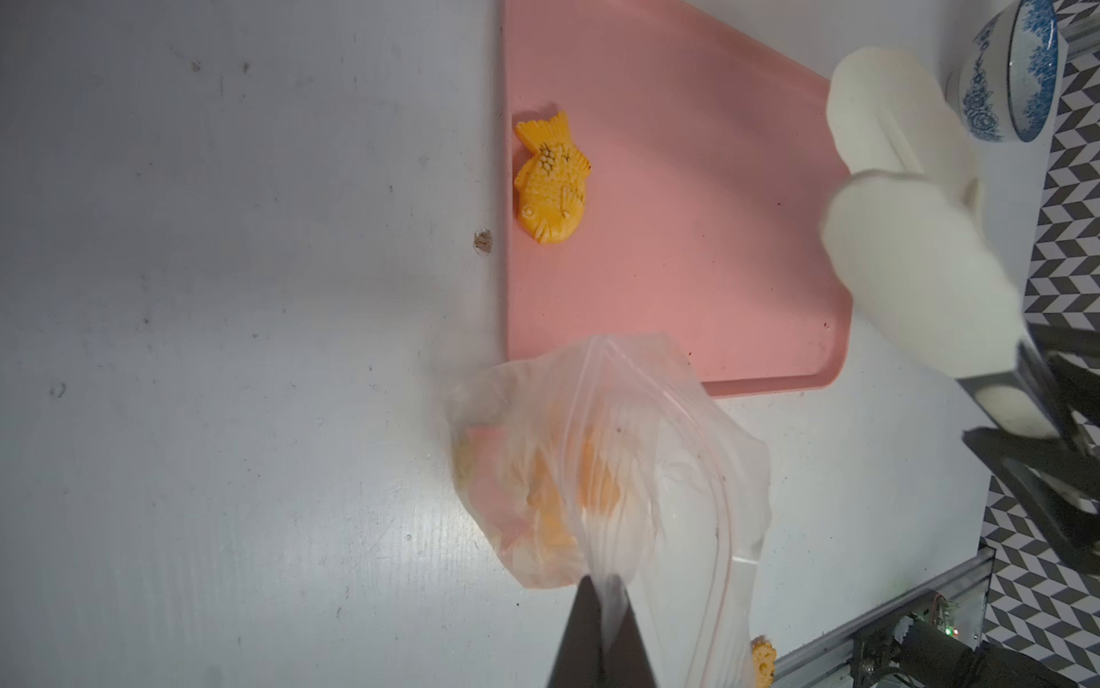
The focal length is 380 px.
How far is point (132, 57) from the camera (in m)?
0.143
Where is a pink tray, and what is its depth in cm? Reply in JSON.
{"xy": [693, 254], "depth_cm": 26.9}
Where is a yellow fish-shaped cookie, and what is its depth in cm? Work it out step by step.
Pixel: (552, 175)
Edges: (515, 177), (587, 177)
Apparent size = 587 − 515 = 72 px
Actual size ≈ 3.9 cm
Depth = focal length × actual size / apparent size = 380 × 3.9 / 72 = 20.6 cm
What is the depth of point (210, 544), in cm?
16.7
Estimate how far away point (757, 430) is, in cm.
32.3
